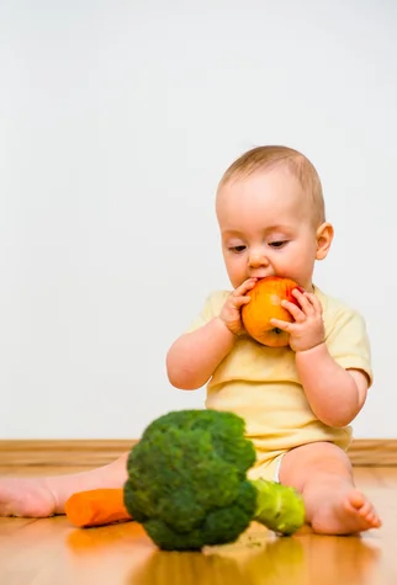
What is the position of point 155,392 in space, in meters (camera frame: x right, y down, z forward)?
(-0.09, 0.22, 2.31)

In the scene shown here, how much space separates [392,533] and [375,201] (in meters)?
1.15

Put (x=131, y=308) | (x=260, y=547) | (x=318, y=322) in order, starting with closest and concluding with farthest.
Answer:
(x=260, y=547) → (x=318, y=322) → (x=131, y=308)

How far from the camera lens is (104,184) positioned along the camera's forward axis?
236 cm

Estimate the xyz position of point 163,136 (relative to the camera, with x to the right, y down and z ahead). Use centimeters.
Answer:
(-8, -34, 237)

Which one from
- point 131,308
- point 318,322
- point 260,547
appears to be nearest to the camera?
point 260,547

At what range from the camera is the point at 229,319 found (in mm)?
1478

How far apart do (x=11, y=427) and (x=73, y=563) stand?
129cm

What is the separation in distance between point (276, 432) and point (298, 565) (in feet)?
1.52

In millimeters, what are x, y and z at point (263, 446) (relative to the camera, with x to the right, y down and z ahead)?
(91, 217, 1515)

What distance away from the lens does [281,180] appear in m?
1.50

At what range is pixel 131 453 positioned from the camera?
119 centimetres

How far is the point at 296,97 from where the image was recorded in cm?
237

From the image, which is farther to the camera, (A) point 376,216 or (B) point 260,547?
(A) point 376,216

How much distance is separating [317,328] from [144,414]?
37.2 inches

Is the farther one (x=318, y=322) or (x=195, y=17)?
(x=195, y=17)

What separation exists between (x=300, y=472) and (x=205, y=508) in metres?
0.33

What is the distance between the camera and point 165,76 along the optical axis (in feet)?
7.83

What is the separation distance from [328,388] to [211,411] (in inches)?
12.2

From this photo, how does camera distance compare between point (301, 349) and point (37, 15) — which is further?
point (37, 15)

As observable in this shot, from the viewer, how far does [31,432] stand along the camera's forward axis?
2335mm

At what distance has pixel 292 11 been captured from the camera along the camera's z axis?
239 centimetres

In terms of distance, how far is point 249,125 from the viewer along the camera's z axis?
2.36m
